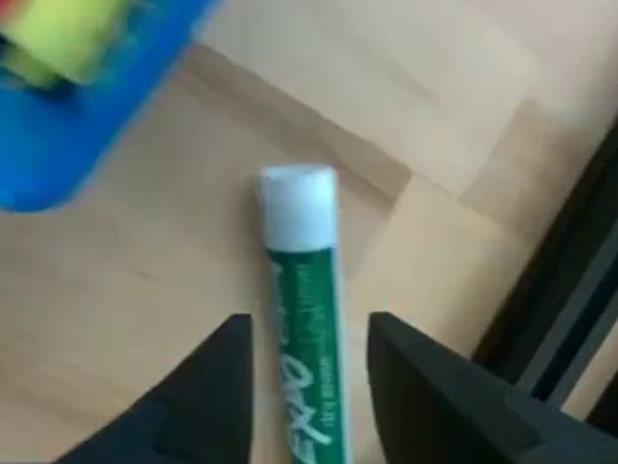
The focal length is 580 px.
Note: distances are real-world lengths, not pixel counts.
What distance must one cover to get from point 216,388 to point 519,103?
0.133 meters

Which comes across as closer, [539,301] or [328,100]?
[328,100]

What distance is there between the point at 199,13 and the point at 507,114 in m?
0.109

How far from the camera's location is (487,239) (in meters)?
0.177

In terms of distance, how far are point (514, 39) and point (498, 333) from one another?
0.283 feet

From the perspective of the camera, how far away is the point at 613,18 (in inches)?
6.79

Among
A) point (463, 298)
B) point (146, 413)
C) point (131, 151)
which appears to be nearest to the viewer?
point (146, 413)

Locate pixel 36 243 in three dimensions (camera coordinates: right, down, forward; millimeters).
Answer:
(-70, 3, 143)

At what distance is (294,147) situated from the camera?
156mm

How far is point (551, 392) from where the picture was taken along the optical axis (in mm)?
179

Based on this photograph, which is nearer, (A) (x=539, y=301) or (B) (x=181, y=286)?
(B) (x=181, y=286)

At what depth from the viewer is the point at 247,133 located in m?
0.152

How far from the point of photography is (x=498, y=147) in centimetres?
17.1

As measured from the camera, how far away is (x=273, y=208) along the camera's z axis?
0.150 metres

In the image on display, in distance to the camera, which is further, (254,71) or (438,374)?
(254,71)

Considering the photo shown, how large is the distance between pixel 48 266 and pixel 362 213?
0.086 m

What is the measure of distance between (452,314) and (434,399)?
0.107 meters

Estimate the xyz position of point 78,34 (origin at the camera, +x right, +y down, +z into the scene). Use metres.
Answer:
(-0.042, -0.036, 0.103)

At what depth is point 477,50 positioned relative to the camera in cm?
16.3

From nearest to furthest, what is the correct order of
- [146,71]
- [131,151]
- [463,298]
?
[146,71]
[131,151]
[463,298]

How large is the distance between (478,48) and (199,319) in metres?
0.108

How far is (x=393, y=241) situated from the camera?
169 millimetres

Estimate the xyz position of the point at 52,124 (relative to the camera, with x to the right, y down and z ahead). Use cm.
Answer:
(-4.3, -1.8, 9.3)
